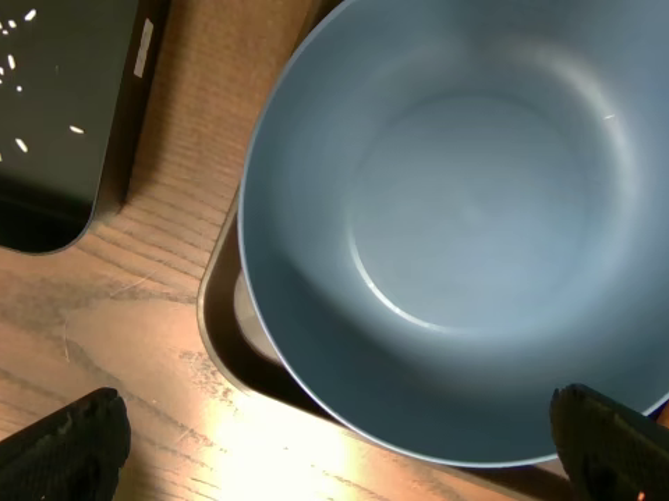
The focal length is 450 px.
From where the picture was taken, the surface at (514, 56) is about 7.6 inches away.
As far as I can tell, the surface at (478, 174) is 8.3 inches from the camera.
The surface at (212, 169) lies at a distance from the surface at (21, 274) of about 4.3 inches.
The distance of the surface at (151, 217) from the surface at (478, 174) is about 6.2 inches.
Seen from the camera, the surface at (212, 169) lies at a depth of 8.5 inches.
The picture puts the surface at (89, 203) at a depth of 8.4 inches.
